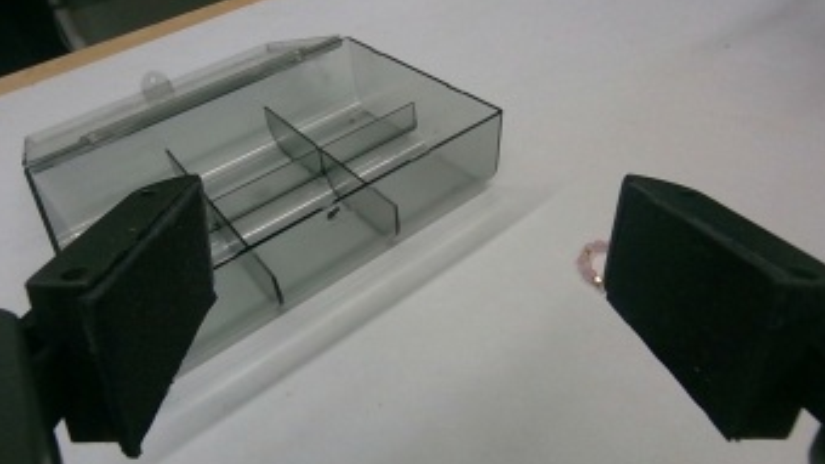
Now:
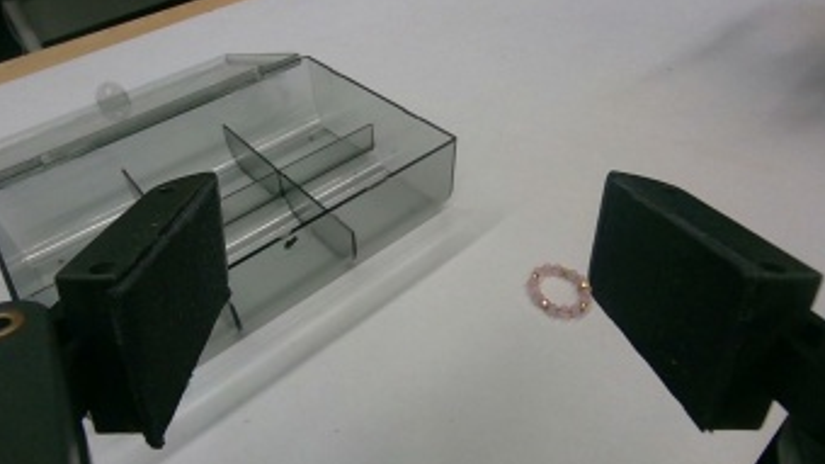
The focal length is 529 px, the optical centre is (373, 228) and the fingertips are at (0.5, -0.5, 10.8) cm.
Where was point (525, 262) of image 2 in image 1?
[575, 239]
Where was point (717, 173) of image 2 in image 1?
[779, 148]
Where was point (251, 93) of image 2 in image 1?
[291, 75]
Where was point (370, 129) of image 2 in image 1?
[411, 108]
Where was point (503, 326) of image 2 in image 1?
[553, 303]
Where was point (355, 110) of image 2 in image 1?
[397, 90]
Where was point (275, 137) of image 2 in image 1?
[317, 118]
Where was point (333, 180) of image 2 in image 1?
[376, 158]
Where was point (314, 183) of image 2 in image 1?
[357, 161]
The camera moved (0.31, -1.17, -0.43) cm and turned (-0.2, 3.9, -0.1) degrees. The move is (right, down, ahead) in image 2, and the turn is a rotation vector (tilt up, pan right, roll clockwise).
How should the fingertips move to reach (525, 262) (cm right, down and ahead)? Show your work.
Match in image 1: (575, 239)
Lens distortion: small
Without the rotation = (575, 239) rotated by (0.2, -3.9, 0.1) degrees = (535, 237)
Shift in y = 237 - 262 = -25 px
Pixels from centre = 237 - 228 = 9 px
Depth = (focal length · move down - pixels from centre · move ahead) / shift = (529 · (-1.17) - 9 · (-0.43)) / (-25) = (-618.93 - (-3.87)) / (-25) = -615.06 / (-25) = 24.6 cm
Right of the camera = (x - centre x) · depth / focal length = (525 - 373) · 24.6 / 529 = 7.1 cm
Down from the camera = (y - centre y) · depth / focal length = (262 - 228) · 24.6 / 529 = 1.6 cm
Offset = (right, down, depth) - fingertips = (7.1, 1.6, 24.6) - (0.5, -0.5, 10.8) = (6.6, 2.1, 13.8) cm
Between the fingers? no
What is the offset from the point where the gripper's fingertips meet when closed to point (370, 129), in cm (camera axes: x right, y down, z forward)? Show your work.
Match in image 1: (411, 108)
Lens distortion: small
Without the rotation = (411, 108) rotated by (0.2, -3.9, 0.1) degrees = (375, 106)
Shift in y = 106 - 129 = -23 px
Pixels from centre = 106 - 228 = -122 px
Depth = (focal length · move down - pixels from centre · move ahead) / shift = (529 · (-1.17) - (-122) · (-0.43)) / (-23) = (-618.93 - 52.46) / (-23) = -671.39 / (-23) = 29.2 cm
Right of the camera = (x - centre x) · depth / focal length = (370 - 373) · 29.2 / 529 = -0.2 cm
Down from the camera = (y - centre y) · depth / focal length = (129 - 228) · 29.2 / 529 = -5.5 cm
Offset = (right, down, depth) - fingertips = (-0.2, -5.5, 29.2) - (0.5, -0.5, 10.8) = (-0.7, -5.0, 18.4) cm
Between the fingers? no
